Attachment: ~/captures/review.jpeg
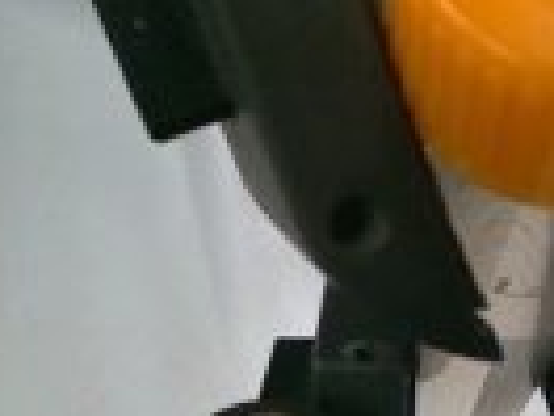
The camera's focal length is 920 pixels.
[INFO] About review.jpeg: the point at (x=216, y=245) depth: 0.258 m.
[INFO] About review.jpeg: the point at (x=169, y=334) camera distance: 0.250 m.
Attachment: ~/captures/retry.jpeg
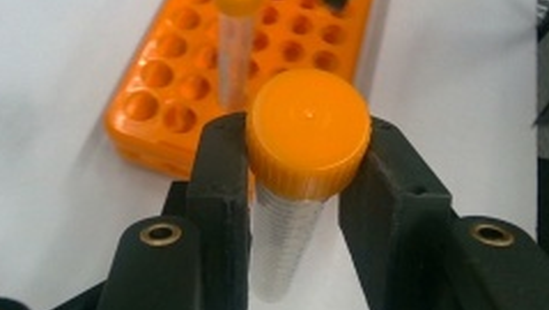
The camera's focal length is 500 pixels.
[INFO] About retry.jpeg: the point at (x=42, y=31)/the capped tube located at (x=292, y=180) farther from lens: The point at (x=42, y=31).
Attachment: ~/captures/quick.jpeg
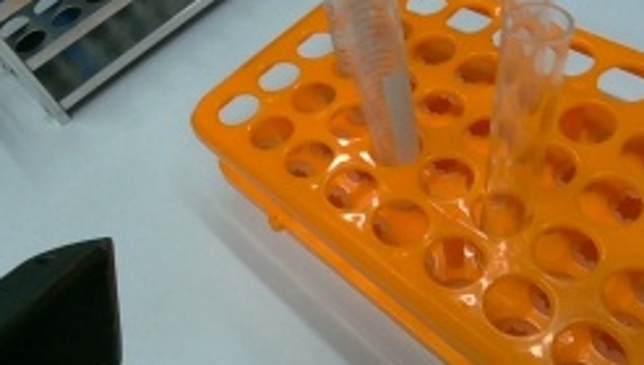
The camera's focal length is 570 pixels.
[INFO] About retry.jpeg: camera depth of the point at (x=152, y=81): 0.285 m.
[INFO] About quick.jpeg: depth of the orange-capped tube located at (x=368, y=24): 0.146 m.
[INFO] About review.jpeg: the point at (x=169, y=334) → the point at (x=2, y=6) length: 0.132 m.
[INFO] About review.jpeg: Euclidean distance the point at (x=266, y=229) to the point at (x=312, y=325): 0.032 m.
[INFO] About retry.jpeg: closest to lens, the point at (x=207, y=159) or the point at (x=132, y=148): The point at (x=207, y=159).
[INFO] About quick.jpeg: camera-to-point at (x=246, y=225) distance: 0.257 m.
